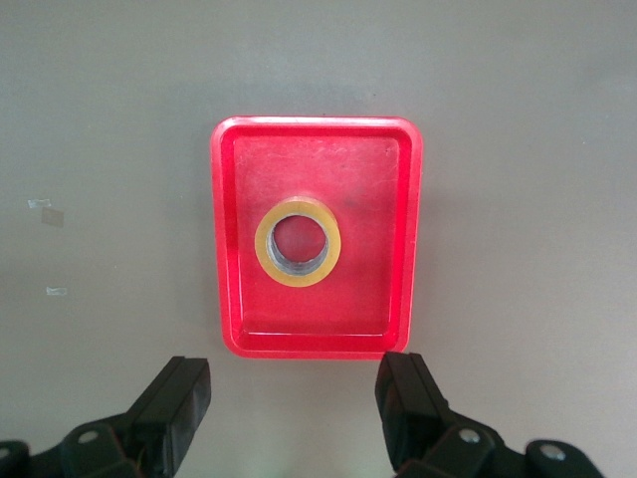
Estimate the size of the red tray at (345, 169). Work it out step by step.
True size ≈ 33.0 cm
Edges: (315, 357), (317, 117)
Size in pixels = √((317 - 315)² + (357 - 117)²) = 240 px
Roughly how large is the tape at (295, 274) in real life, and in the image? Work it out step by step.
True size ≈ 11.5 cm
Edges: (267, 273), (330, 211)
Size in pixels = √((330 - 267)² + (273 - 211)²) = 88 px
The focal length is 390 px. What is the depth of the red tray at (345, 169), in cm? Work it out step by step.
Depth = focal length × true size / size in pixels = 390 × 33.0 / 240 = 53.6 cm
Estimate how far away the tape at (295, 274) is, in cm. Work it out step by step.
Depth = focal length × true size / size in pixels = 390 × 11.5 / 88 = 51.0 cm
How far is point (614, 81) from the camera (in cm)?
47.8
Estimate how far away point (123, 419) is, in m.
0.146
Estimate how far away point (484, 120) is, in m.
0.493
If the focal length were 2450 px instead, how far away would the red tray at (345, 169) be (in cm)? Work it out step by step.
Depth = focal length × true size / size in pixels = 2450 × 33.0 / 240 = 336.9 cm
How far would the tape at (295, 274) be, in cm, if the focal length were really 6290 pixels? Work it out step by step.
Depth = focal length × true size / size in pixels = 6290 × 11.5 / 88 = 822.0 cm
